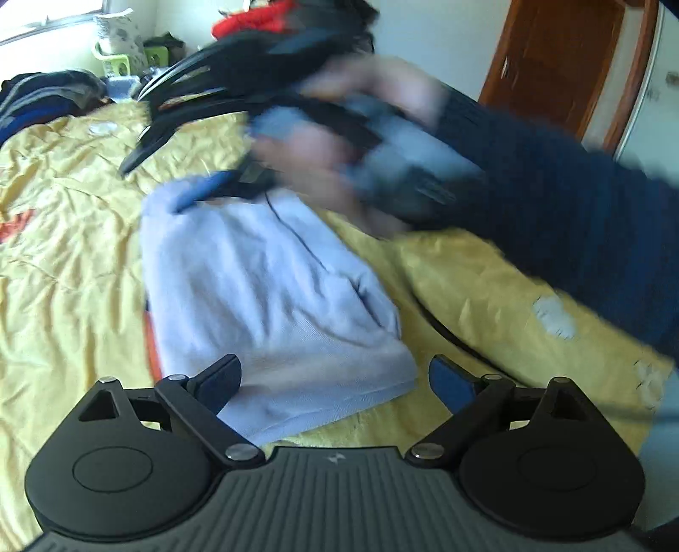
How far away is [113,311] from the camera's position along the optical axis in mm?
188

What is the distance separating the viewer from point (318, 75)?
0.475 feet

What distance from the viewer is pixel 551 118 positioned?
1.578m

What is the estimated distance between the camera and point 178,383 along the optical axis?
0.094 m

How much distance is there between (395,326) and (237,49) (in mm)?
203

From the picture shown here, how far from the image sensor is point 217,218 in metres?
0.257

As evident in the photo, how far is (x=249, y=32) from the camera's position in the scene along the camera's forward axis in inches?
5.40

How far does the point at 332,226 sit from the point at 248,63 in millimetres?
191

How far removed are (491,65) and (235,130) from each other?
6.342 feet

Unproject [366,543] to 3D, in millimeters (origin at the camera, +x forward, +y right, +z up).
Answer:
(37, 5, -41)

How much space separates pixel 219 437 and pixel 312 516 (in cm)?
3.2

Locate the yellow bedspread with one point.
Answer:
[64,221]

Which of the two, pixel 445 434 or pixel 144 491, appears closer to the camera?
pixel 144 491

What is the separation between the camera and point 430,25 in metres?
1.438

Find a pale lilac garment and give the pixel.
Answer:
[263,306]

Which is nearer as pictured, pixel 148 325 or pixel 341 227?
pixel 148 325

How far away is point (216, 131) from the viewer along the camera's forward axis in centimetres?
44.4

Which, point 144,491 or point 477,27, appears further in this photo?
point 477,27

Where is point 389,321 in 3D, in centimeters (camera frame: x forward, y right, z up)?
(21.4, 3.7, -2.6)
